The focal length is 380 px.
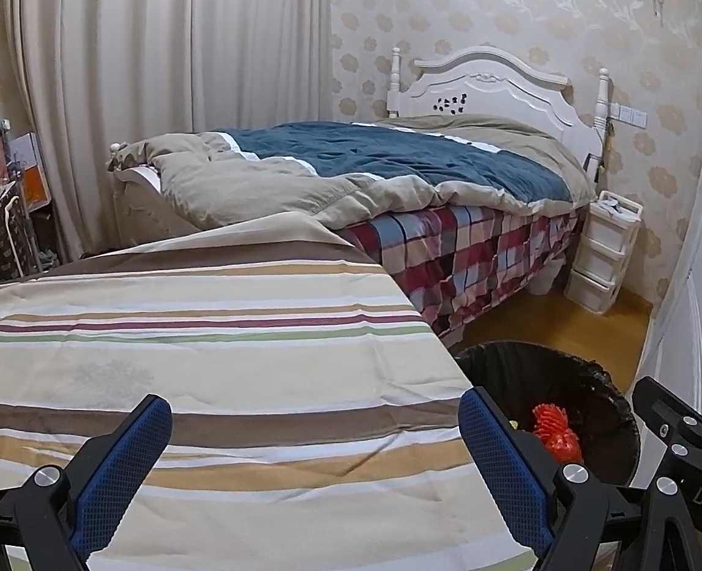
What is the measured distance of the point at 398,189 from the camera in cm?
70.0

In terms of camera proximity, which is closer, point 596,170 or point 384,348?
point 384,348

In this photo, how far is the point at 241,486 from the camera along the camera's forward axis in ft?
0.66

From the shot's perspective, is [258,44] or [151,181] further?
[258,44]

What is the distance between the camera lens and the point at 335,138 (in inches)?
59.98

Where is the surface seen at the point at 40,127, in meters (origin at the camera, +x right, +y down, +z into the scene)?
(-1.485, -0.798, 1.238)

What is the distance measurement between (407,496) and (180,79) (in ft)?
7.09

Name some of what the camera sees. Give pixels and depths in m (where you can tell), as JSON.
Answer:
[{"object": "bin", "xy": [499, 366], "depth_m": 0.469}, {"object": "red net", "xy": [554, 427]}, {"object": "striped tablecloth", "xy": [162, 347], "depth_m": 0.311}]

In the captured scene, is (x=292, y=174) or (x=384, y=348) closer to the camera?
(x=384, y=348)

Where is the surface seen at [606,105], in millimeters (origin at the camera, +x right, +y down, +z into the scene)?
(1435, -979, 1532)

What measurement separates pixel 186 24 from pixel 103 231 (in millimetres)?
1252

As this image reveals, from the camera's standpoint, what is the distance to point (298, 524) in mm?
184

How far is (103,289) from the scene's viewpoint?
1.268 ft

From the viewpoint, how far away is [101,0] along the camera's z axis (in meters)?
1.16

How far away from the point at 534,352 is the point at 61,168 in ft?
6.83

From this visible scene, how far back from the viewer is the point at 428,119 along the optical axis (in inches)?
84.91

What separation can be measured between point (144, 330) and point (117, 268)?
0.519ft

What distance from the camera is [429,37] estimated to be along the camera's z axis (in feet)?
7.33
